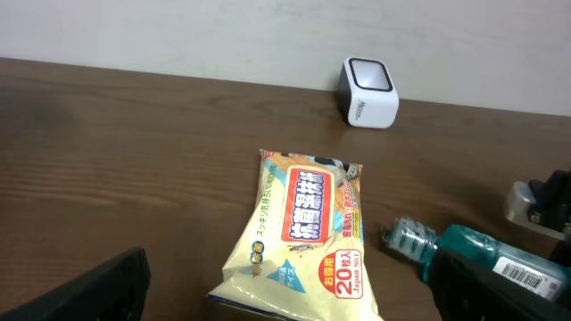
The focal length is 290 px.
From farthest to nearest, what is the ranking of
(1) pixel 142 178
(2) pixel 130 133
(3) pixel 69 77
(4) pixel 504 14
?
(4) pixel 504 14
(3) pixel 69 77
(2) pixel 130 133
(1) pixel 142 178

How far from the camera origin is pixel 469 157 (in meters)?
0.481

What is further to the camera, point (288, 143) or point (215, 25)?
point (215, 25)

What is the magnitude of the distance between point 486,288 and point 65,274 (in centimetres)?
27.3

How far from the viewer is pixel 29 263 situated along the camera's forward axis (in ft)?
0.733

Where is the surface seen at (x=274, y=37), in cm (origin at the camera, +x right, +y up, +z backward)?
(-2.3, 21.8, -51.1)

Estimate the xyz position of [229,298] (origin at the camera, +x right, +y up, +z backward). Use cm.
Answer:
(-4.0, -9.6, -20.1)

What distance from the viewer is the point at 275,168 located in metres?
0.287

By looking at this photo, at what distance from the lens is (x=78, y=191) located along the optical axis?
0.940 ft

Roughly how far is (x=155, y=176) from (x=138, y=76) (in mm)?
266

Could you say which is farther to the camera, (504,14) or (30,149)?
(504,14)

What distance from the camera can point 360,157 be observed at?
0.423m

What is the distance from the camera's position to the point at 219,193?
318mm

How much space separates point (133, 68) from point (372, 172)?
44.3 cm

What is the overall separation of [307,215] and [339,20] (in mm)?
398

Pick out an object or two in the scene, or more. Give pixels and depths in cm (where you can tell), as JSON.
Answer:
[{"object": "bottle", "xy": [464, 250]}, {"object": "yellow wipes pack", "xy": [307, 233], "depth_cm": 24.0}, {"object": "scanner", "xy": [369, 92], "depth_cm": 46.2}, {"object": "barcode label", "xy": [526, 274], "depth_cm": 22.4}]

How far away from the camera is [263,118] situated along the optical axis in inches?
18.16

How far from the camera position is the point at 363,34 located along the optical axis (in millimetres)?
527
